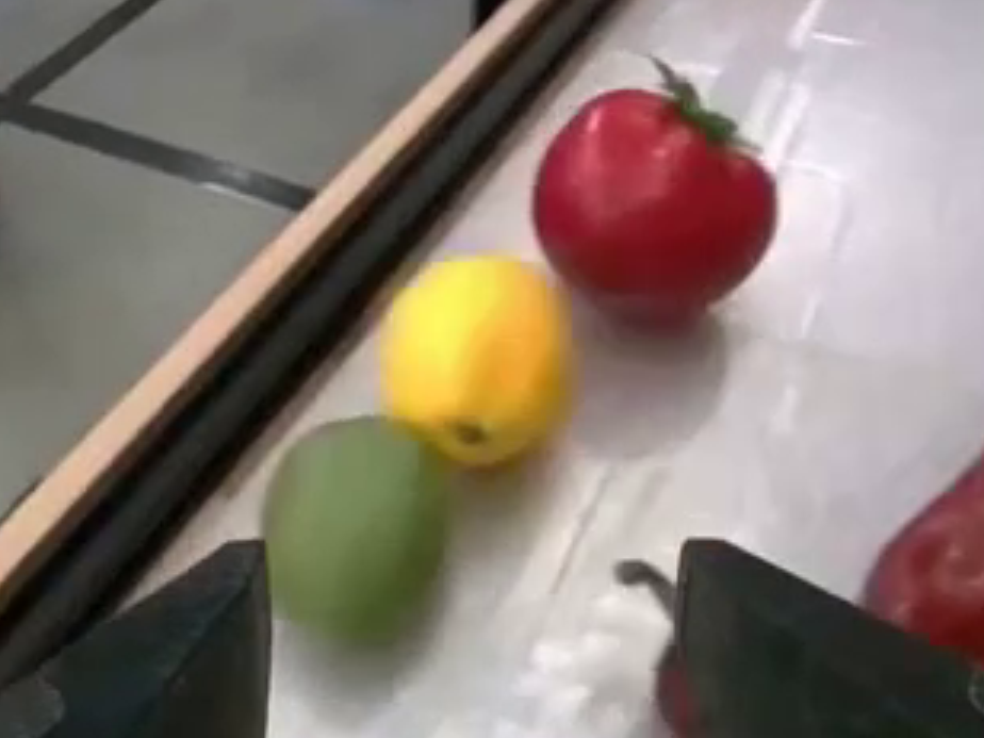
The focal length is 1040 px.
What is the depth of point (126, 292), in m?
1.605
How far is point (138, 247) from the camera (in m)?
1.676
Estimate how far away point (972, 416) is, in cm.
30.0
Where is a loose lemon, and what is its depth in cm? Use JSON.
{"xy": [471, 359], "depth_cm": 26.0}
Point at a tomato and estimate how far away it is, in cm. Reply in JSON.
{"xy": [653, 199], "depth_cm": 28.0}
